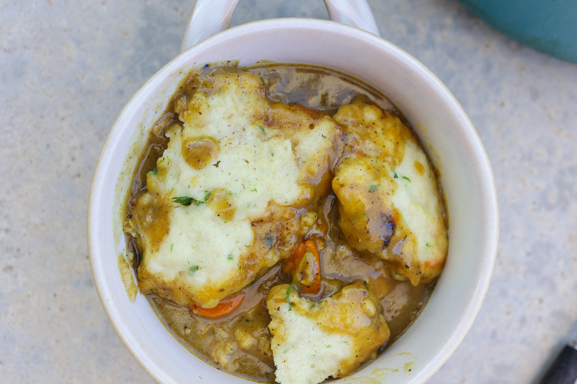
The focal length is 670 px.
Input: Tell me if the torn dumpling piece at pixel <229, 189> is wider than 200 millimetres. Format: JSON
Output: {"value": false}
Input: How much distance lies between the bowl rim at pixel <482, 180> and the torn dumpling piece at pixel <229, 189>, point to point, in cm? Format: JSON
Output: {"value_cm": 8.8}
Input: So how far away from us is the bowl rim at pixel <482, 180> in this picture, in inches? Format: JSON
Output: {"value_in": 9.1}
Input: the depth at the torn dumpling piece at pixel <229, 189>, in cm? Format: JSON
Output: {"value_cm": 23.3}
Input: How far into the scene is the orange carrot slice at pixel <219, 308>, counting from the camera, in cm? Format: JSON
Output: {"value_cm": 25.0}
